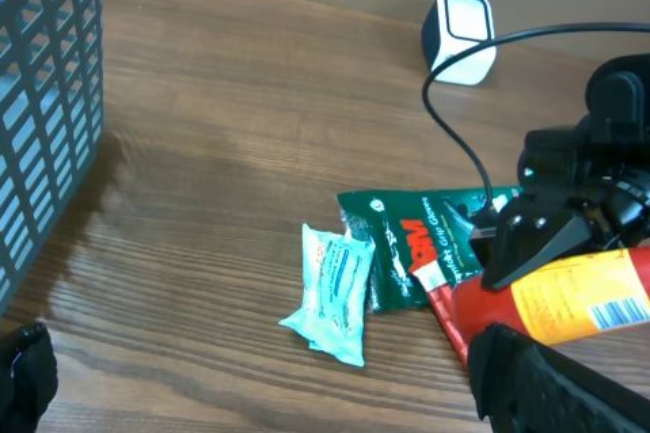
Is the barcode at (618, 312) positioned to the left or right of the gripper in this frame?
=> Right.
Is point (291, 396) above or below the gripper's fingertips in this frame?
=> Below.
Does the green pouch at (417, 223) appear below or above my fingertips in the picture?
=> Above.
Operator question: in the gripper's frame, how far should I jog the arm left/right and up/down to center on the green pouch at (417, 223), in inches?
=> Right 6.5 inches, then down 7.0 inches.
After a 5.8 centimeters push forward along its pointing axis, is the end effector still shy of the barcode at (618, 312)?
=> Yep.
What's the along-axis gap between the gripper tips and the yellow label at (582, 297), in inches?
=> 5.9 inches.
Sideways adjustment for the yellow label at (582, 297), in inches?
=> Right 7.9 inches.
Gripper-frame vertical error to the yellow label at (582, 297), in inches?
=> Down 4.4 inches.
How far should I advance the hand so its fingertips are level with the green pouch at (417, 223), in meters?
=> 0.353 meters.
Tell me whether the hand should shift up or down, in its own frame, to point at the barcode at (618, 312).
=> Down.
